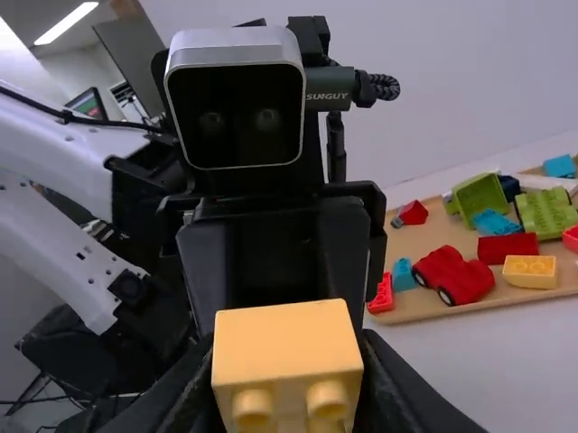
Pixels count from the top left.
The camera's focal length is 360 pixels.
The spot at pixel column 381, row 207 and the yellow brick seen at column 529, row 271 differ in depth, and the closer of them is the spot at pixel column 381, row 207.
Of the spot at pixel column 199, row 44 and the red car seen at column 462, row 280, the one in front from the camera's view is the spot at pixel column 199, row 44.
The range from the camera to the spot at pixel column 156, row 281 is 370 millimeters.
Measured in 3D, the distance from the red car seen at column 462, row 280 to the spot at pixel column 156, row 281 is 345 millimeters.
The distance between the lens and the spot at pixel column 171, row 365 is 367 millimeters.
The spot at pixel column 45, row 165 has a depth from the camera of 256 millimeters.
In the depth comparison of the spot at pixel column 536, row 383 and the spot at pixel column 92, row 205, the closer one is the spot at pixel column 92, row 205.
